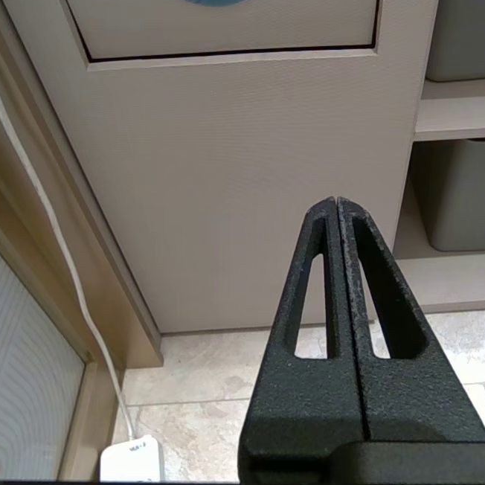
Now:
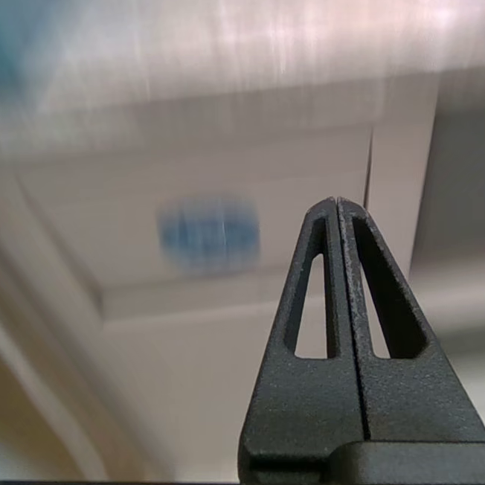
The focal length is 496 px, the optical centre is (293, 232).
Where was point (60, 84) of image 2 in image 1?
out of view
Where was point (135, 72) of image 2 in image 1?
out of view
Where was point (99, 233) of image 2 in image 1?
out of view
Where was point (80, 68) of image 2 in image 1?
out of view
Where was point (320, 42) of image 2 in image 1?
out of view
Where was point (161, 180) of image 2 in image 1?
out of view
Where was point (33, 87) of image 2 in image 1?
out of view
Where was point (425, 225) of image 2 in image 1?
[453, 25]
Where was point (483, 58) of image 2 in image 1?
out of view
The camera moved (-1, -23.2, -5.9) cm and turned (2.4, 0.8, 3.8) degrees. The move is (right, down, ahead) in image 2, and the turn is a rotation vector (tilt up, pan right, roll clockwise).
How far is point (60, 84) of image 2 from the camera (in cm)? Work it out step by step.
Same point in image 1: out of view, so can't triangulate
Depth ≈ 32.5 cm
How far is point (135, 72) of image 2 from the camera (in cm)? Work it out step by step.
Same point in image 1: out of view, so can't triangulate
Depth ≈ 32.9 cm
